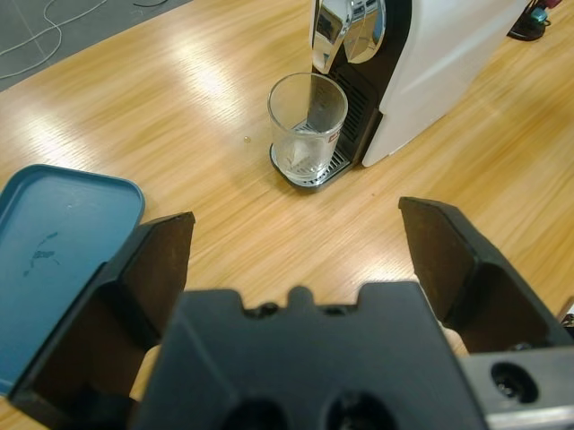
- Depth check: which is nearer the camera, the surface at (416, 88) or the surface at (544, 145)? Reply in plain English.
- Looking at the surface at (416, 88) and the surface at (544, 145), the camera sits closer to the surface at (416, 88).
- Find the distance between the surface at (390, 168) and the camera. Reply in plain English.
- Along the camera's viewing axis, the surface at (390, 168) is 348 mm out.
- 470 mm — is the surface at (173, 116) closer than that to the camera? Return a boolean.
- True
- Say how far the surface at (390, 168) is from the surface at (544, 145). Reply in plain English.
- The distance of the surface at (390, 168) from the surface at (544, 145) is about 236 mm.
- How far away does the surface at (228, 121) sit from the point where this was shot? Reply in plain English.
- Along the camera's viewing axis, the surface at (228, 121) is 361 mm out.
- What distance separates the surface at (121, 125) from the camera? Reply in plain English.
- The depth at the surface at (121, 125) is 350 mm.
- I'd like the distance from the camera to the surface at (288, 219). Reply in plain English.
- Measured from the camera, the surface at (288, 219) is 319 mm away.
